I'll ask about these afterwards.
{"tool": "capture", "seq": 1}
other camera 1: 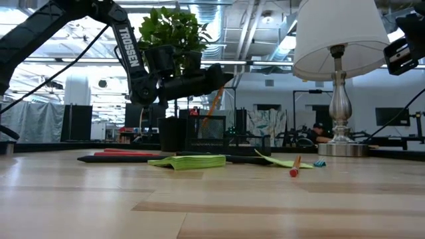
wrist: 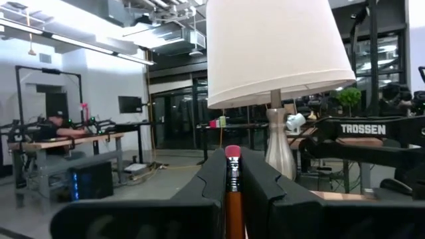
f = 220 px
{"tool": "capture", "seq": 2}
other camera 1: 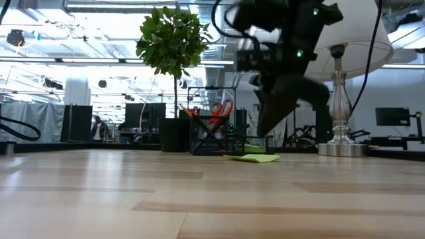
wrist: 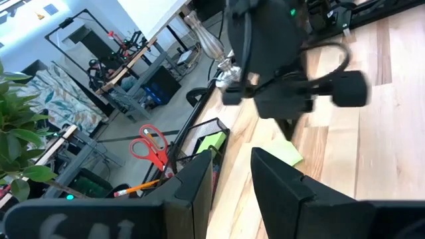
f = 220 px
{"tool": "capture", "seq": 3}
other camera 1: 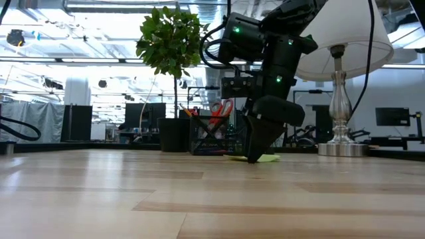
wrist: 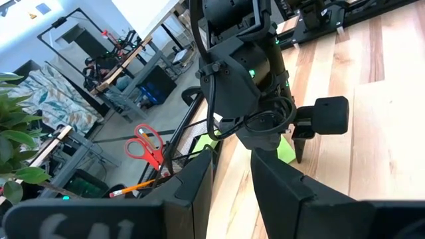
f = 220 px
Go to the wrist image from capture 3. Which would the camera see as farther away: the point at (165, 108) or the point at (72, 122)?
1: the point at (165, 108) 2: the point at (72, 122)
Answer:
2
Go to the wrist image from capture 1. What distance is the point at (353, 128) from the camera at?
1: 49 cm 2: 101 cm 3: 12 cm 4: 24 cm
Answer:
1
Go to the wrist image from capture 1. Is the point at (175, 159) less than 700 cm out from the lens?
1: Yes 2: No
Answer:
1
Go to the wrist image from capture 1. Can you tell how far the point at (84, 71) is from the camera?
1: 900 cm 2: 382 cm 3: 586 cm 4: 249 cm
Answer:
2
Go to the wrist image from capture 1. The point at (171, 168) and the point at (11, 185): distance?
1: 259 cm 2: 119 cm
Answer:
1
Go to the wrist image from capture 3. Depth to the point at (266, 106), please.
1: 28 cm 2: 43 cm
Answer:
1
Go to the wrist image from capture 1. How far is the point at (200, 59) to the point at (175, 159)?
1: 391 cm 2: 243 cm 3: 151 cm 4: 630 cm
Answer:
2
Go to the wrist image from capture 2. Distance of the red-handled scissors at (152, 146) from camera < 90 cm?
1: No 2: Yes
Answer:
2
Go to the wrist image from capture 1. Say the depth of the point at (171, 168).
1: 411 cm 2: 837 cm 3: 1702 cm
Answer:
1
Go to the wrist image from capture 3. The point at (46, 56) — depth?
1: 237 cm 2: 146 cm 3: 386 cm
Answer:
3
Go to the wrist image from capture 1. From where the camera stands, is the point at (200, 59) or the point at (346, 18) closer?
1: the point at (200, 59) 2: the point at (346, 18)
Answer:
2
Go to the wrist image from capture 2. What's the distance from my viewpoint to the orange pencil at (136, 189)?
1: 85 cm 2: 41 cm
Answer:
2
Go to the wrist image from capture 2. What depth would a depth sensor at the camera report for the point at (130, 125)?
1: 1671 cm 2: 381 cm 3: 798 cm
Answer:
2
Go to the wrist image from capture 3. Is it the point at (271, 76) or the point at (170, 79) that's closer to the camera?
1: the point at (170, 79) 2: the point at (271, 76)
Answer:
2
